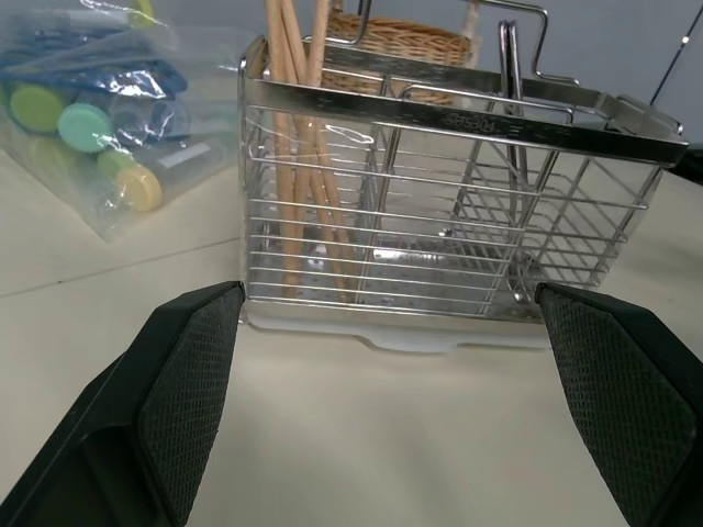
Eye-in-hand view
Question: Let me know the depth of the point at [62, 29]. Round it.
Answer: ~0.39 metres.

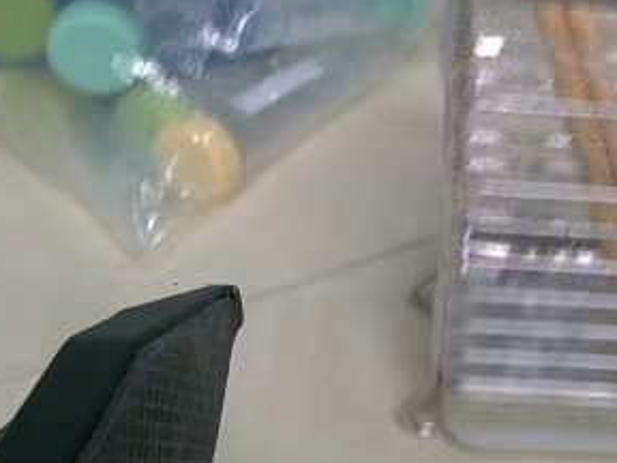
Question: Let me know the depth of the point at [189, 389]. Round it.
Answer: ~0.09 metres.

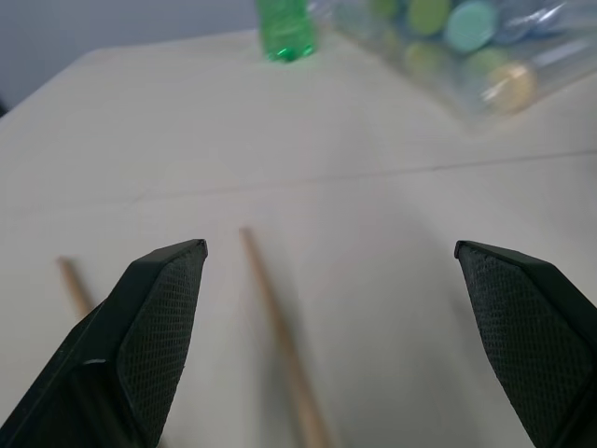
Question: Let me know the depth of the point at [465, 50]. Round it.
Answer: ~0.28 metres.

